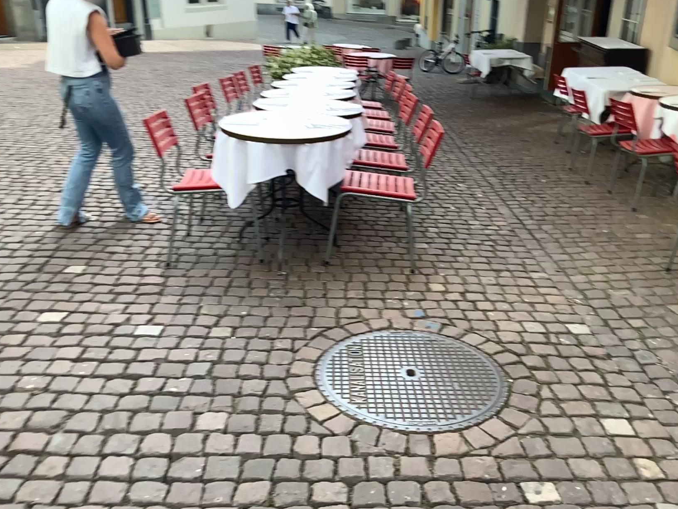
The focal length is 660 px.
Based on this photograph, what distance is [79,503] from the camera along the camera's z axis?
1.84 m

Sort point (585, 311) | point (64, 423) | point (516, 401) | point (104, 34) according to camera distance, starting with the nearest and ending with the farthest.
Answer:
point (64, 423), point (516, 401), point (585, 311), point (104, 34)

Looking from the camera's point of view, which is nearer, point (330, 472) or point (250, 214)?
point (330, 472)

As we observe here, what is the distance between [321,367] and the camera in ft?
8.44

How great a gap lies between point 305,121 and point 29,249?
5.55ft

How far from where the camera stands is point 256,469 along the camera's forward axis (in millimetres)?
1994

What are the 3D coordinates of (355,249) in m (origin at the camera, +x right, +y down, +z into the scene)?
(0.10, -0.03, 3.92)

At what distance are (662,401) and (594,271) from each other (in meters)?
1.35

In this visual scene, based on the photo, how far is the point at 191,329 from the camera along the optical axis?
2826 mm

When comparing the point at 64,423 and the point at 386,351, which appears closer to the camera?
the point at 64,423

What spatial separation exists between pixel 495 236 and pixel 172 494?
9.39 ft

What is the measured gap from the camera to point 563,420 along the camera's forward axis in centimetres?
227

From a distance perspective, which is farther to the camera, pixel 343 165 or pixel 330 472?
pixel 343 165

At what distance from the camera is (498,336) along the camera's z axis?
9.42 ft

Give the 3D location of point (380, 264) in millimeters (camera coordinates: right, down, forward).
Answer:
(233, 56, 3691)

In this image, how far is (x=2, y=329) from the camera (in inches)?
110

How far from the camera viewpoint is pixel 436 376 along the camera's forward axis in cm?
252

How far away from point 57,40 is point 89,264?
57.5 inches

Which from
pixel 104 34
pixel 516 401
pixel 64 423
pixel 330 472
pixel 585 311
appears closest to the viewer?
pixel 330 472

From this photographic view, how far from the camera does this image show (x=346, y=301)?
3.18m

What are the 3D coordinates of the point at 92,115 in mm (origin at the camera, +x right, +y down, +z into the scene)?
(-1472, -828, 3958)

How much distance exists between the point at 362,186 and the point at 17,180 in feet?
9.36

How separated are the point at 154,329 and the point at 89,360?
0.33 metres
